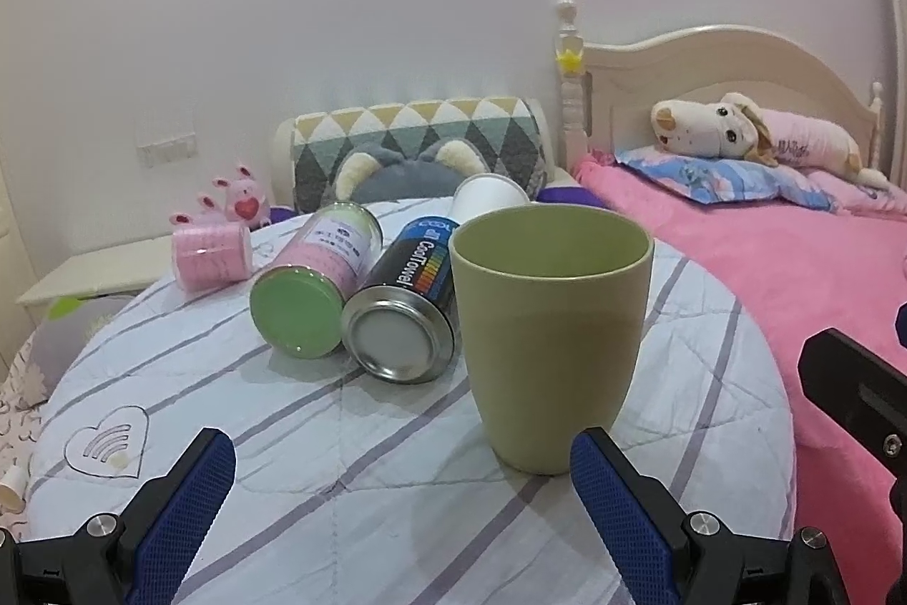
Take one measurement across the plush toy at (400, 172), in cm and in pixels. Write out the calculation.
Physical size ≈ 35.9 cm
Opposite edges: (335, 179), (485, 164)
Size in pixels = √((485 - 335)² + (179 - 164)²) = 151 px
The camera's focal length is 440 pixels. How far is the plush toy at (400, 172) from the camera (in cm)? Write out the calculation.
Depth = focal length × physical size / size in pixels = 440 × 35.9 / 151 = 104.6 cm
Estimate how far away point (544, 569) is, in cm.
13.7
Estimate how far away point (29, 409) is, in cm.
89.0
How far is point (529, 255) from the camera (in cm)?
19.1
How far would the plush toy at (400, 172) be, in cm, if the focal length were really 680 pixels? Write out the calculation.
Depth = focal length × physical size / size in pixels = 680 × 35.9 / 151 = 161.7 cm
